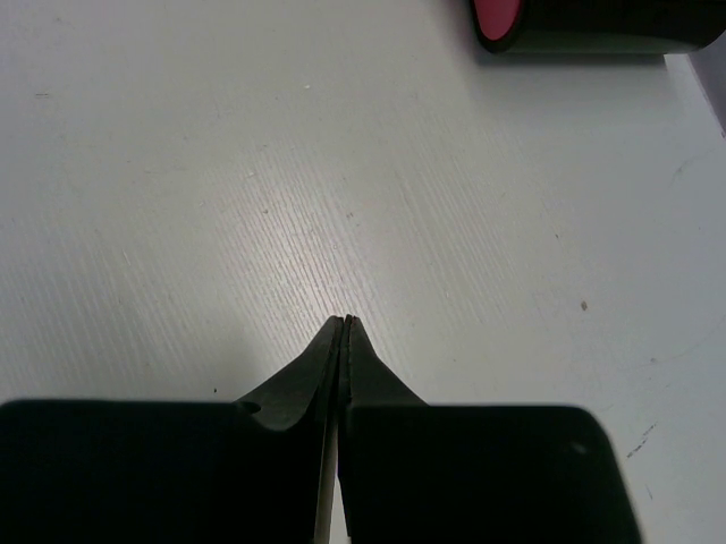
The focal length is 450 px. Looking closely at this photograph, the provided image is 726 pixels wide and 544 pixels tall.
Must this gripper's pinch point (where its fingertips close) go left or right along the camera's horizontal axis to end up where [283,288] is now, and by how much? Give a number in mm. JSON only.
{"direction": "left", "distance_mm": 42}

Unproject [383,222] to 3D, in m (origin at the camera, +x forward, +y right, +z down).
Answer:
(0.293, 0.014, -0.037)

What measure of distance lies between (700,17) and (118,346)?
1.506ft

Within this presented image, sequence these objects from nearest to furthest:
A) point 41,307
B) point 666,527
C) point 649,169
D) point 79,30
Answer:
point 41,307 → point 79,30 → point 666,527 → point 649,169

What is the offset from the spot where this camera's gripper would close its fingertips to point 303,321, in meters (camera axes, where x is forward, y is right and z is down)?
(0.120, -0.030, 0.009)

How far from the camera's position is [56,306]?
235 mm

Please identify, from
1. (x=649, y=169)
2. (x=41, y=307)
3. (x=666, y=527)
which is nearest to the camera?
(x=41, y=307)

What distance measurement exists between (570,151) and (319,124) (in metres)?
0.198

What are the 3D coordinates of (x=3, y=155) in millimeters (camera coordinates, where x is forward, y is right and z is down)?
(239, -195, -67)

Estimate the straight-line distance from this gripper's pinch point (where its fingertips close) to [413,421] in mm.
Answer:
117

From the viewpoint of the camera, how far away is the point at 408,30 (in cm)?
32.1

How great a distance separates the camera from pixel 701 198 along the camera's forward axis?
1.237 ft

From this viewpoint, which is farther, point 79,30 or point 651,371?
point 651,371

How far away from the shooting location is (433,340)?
0.953 ft

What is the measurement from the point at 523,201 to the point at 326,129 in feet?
0.499

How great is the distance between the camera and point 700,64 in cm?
40.0

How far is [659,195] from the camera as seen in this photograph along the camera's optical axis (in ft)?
1.195

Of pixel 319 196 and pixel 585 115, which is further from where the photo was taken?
pixel 585 115

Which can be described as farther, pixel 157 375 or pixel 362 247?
pixel 362 247

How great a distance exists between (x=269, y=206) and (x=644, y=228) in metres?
0.296

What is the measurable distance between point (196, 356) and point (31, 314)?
0.285 ft

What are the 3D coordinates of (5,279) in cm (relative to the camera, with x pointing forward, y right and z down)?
(23.0, -18.8, 0.0)

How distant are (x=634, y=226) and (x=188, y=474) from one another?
0.398m

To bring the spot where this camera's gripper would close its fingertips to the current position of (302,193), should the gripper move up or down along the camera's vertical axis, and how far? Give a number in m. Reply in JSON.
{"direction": "up", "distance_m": 0.071}

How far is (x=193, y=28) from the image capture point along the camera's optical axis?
27.7cm

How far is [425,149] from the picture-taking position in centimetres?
31.0

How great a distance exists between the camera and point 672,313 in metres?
0.350
